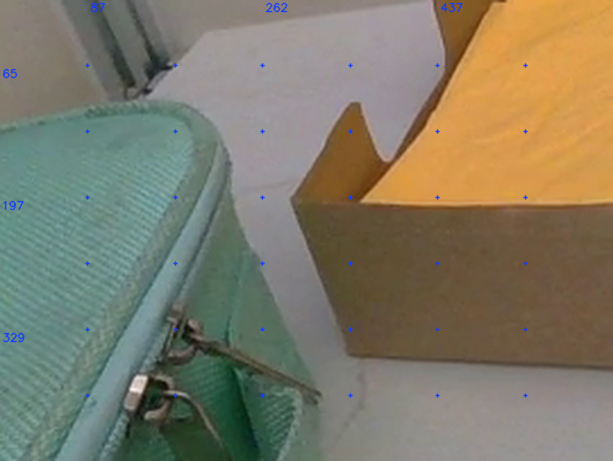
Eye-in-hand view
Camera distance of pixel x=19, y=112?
52.2 cm
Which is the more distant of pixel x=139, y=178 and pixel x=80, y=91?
pixel x=80, y=91
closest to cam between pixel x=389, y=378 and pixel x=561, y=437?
pixel x=561, y=437
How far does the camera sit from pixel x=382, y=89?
41.8 cm
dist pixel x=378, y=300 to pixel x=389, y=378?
2.6 cm
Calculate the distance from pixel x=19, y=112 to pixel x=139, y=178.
33.8 cm
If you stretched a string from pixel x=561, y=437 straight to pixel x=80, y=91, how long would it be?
42.2 cm
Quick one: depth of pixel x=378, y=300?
25.3 cm
